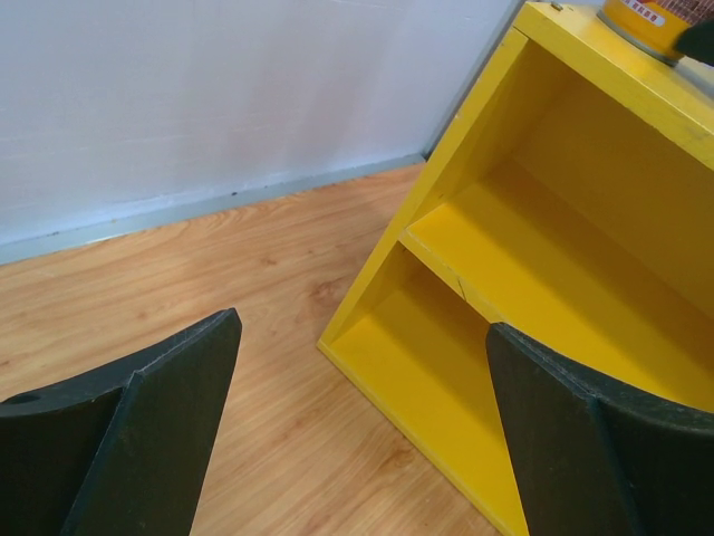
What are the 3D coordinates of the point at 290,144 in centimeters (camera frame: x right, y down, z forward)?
(-9.7, -16.8, 57.4)

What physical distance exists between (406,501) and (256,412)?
0.518ft

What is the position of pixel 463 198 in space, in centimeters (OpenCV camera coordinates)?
(8.8, -6.5, 38.4)

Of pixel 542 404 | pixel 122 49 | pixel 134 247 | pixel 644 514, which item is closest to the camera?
pixel 644 514

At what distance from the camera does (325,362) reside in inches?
17.67

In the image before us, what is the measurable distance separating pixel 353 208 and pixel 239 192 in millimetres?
158

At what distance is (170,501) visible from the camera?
0.099 m

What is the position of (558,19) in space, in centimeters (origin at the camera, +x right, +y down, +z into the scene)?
(10.1, -13.1, 22.3)

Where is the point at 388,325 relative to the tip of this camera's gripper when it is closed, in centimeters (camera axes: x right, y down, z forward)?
(2.9, 4.2, 34.6)

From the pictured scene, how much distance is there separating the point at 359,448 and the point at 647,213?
0.354 meters

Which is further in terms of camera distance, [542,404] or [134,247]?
[134,247]

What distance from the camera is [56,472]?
6.2cm

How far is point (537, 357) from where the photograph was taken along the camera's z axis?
0.356 feet

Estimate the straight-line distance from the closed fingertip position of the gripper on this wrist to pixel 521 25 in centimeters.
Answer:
18.3

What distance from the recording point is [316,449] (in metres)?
0.389

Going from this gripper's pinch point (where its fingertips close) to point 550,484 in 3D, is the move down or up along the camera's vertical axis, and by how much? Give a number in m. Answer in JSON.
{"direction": "down", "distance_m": 0.029}

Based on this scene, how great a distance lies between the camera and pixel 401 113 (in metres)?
0.688

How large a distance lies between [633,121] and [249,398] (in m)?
0.429

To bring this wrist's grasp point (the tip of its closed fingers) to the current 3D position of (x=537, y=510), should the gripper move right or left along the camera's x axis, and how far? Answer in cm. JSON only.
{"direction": "right", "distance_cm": 4.3}

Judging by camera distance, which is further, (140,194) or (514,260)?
(140,194)

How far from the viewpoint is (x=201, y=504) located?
328 mm

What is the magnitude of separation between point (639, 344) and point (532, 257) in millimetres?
109

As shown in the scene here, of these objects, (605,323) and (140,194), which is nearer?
(605,323)

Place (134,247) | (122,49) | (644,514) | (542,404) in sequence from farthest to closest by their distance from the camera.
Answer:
(134,247), (122,49), (542,404), (644,514)

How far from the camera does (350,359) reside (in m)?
0.449

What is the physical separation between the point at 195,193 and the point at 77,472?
19.69 inches

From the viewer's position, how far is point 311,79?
1.669 ft
